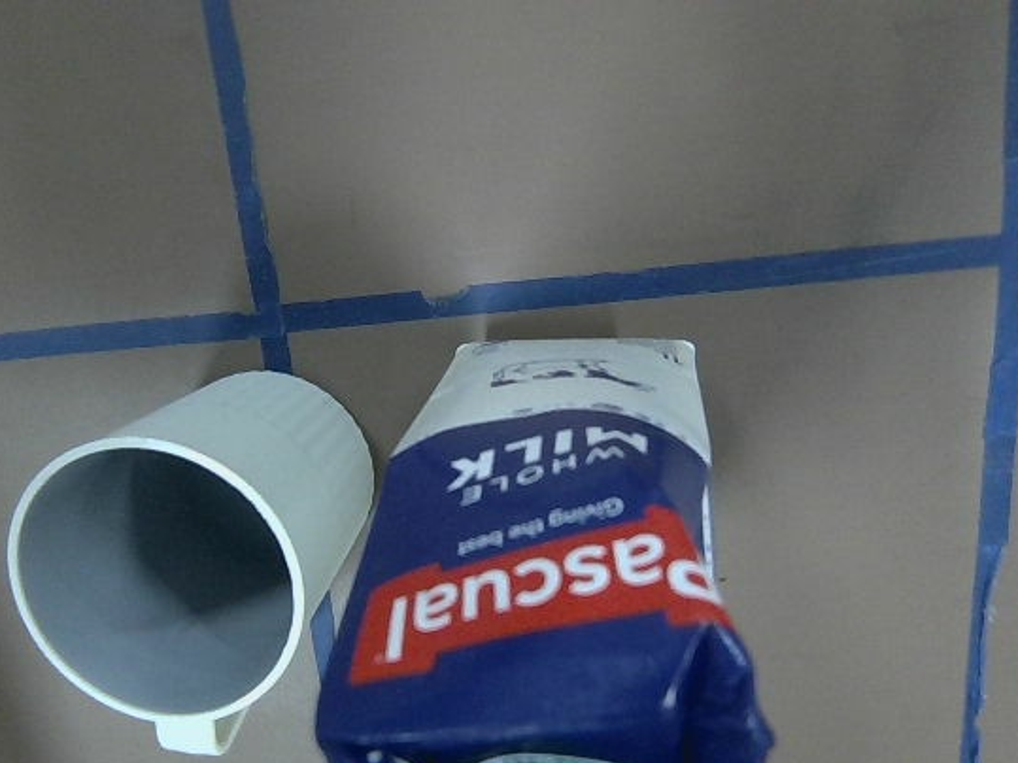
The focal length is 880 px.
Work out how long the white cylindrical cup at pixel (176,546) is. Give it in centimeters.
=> 11.6 centimeters
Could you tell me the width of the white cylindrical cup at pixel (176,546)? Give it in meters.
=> 0.074 meters
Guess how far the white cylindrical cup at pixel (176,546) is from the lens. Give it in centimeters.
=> 30.3 centimeters
